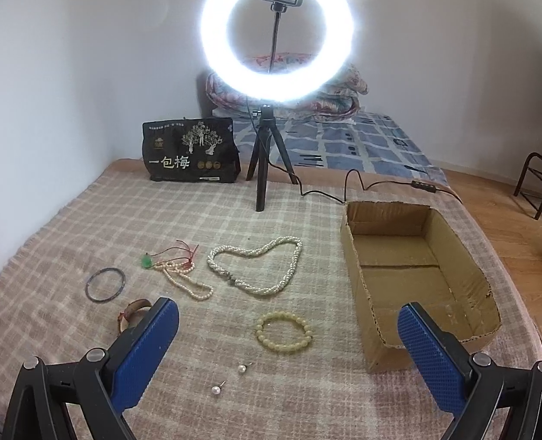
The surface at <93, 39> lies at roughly 46.8 centimetres from the camera.
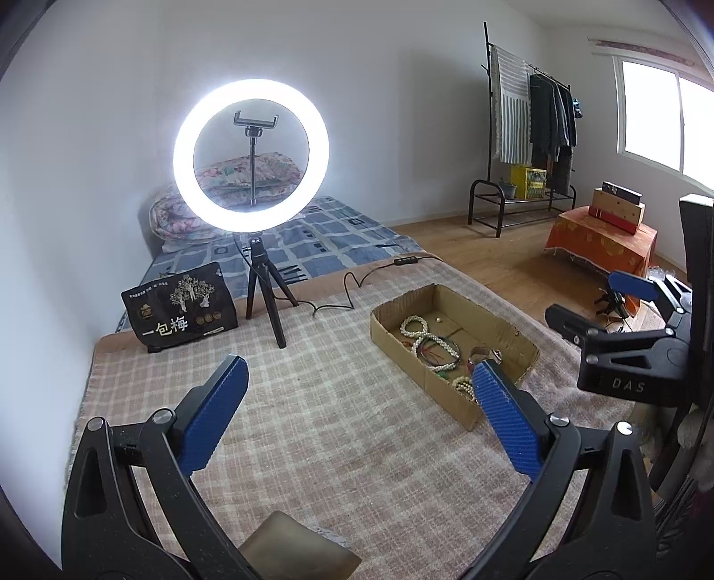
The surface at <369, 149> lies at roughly 172.2 centimetres from the camera.
